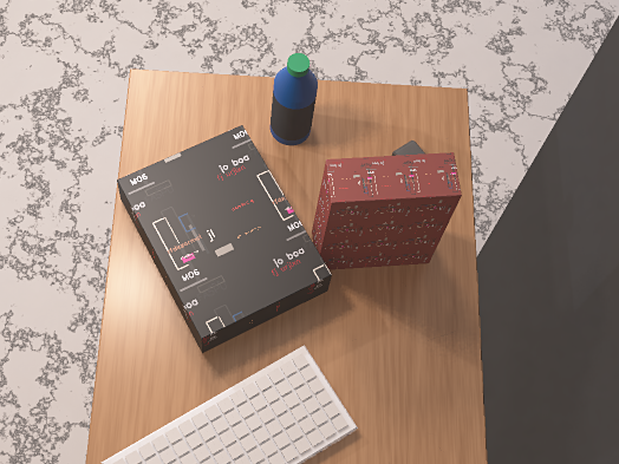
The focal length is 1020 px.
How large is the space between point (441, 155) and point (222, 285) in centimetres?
32.9

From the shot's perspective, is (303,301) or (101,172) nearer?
(303,301)

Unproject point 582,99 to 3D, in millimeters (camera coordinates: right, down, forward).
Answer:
(411, -199, 1537)

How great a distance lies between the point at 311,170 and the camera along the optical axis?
148.0 cm

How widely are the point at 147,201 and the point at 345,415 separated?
15.27 inches

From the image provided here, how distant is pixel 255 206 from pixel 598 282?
1.611ft

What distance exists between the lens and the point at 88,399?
1.998 metres

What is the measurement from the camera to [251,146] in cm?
141.8

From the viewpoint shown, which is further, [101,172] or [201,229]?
[101,172]

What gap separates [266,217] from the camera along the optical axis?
1.375 m

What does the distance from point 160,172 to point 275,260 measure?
0.665ft

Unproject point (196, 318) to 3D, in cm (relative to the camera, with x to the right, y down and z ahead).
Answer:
(-14.5, 11.1, 130.8)

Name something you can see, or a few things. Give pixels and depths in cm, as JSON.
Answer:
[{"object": "keyboard", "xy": [235, 439], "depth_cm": 129.3}, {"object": "bottle", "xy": [293, 100], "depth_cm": 138.3}, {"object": "box", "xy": [223, 237], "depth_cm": 135.8}]

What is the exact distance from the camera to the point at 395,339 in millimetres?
1383

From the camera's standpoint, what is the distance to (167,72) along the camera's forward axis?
5.016ft

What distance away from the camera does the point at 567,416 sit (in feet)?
5.040

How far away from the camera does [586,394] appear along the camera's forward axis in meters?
1.459
